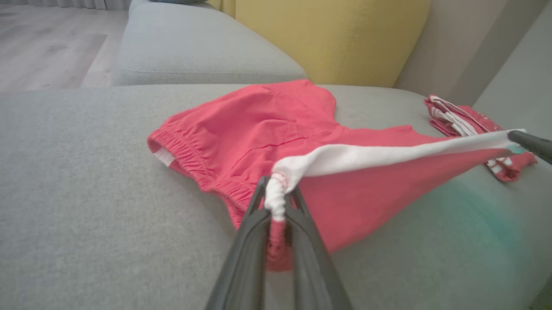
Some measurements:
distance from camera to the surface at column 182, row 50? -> around 55.2 centimeters
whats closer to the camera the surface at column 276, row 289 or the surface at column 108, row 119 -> the surface at column 276, row 289
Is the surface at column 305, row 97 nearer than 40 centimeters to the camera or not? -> yes
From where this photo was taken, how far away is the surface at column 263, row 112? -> around 26.0 centimeters
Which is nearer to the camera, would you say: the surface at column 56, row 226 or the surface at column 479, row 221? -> the surface at column 56, row 226
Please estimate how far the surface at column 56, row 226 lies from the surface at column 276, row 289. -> around 16.6 centimeters
